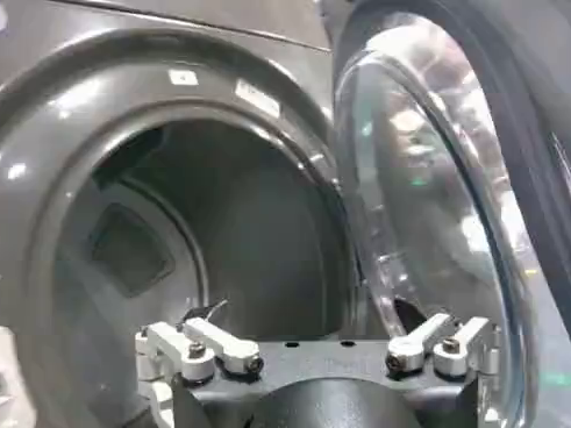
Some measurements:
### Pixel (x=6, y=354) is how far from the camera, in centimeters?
28.4 cm

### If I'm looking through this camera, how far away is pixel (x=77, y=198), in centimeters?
33.5 cm

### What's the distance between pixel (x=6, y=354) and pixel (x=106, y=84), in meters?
0.241 m

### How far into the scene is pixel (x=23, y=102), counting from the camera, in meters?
0.310 m

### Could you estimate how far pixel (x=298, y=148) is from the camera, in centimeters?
56.1 cm

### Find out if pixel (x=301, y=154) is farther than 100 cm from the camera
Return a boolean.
false

